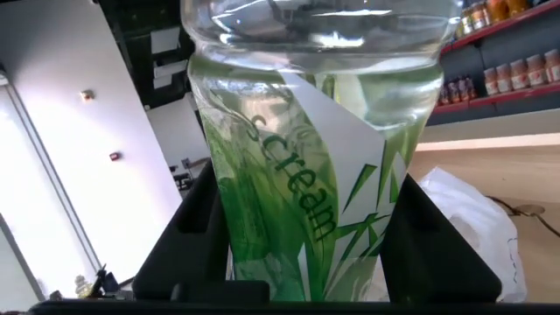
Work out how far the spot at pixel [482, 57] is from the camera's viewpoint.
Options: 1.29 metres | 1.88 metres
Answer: 1.88 metres
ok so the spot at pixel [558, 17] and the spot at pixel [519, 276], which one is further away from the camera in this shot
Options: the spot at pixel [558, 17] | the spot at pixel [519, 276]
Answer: the spot at pixel [558, 17]
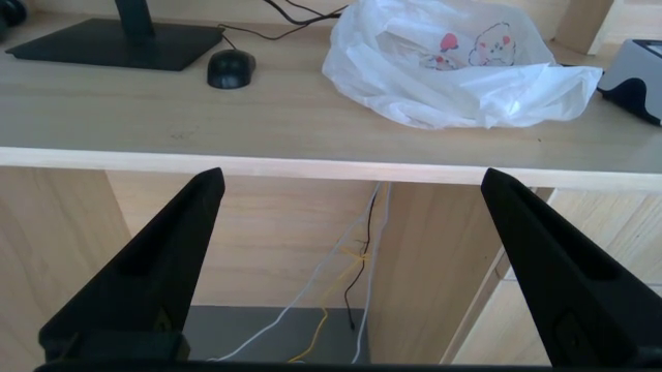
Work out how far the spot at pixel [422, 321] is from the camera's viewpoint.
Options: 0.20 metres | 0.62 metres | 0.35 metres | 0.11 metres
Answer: 0.62 metres
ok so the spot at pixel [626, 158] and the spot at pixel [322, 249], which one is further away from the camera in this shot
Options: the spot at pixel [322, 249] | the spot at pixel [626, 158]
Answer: the spot at pixel [322, 249]
